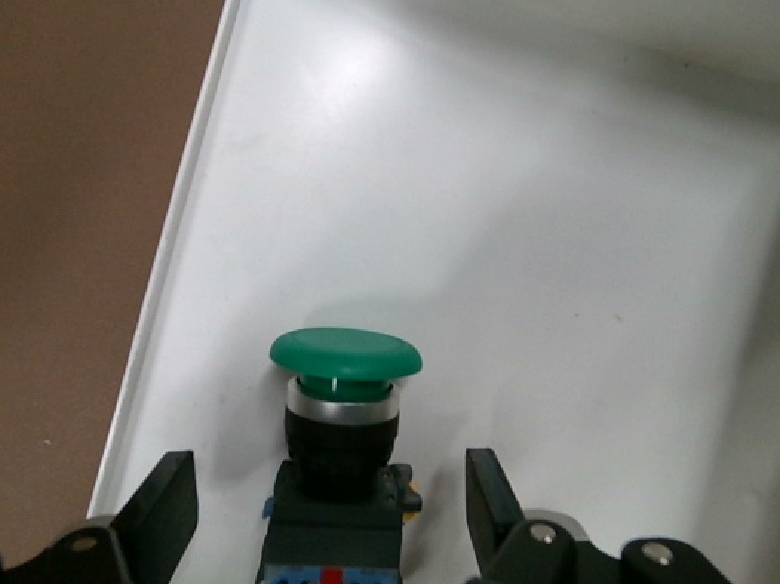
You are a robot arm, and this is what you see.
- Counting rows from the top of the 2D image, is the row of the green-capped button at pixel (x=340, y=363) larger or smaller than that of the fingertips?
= smaller
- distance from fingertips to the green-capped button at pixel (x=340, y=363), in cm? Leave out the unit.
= 4.8
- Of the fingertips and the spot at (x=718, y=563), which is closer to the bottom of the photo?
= the spot at (x=718, y=563)
